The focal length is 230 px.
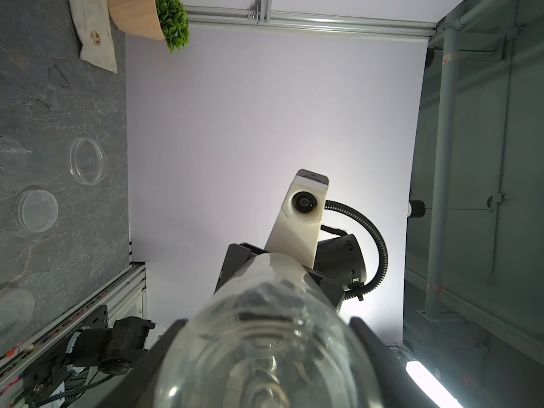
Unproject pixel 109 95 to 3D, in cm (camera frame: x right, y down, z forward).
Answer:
(-39.2, -24.6, 53.0)

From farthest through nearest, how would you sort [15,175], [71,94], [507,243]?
[507,243] → [71,94] → [15,175]

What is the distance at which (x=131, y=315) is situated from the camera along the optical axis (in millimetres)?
660

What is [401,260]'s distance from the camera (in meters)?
0.84

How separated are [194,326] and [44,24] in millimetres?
547

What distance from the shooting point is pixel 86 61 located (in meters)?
0.45

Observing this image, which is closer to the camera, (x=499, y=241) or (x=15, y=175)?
(x=15, y=175)

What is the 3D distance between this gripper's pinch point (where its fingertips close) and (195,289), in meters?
0.76

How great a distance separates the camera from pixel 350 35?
2.375 feet

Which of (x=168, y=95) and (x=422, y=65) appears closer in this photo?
(x=168, y=95)

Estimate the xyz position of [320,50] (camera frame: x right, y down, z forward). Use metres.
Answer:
(0.149, -0.451, 0.721)

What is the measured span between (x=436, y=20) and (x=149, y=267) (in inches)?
45.40

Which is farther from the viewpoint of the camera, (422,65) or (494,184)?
(494,184)

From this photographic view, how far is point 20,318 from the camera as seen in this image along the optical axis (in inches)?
13.00

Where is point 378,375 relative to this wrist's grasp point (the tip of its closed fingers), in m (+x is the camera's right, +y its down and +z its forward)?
(0.035, -0.002, -0.026)

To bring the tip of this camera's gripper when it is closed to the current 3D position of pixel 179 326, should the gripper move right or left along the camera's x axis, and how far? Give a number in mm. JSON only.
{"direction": "left", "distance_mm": 30}

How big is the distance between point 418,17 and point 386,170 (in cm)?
42.8

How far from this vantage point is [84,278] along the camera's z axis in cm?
46.6

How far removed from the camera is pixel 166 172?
28.04 inches

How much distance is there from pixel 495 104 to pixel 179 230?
3.21 m

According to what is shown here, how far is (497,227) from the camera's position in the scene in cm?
235.3

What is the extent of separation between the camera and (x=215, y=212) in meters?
0.75

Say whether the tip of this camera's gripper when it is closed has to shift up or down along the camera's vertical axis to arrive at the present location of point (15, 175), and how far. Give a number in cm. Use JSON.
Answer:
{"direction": "up", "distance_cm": 8.8}

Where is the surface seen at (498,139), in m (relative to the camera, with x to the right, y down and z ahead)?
(2.237, -0.597, 2.362)

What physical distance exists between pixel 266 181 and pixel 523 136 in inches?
110.28

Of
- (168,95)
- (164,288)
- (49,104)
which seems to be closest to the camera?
(49,104)

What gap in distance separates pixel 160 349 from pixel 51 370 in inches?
19.71
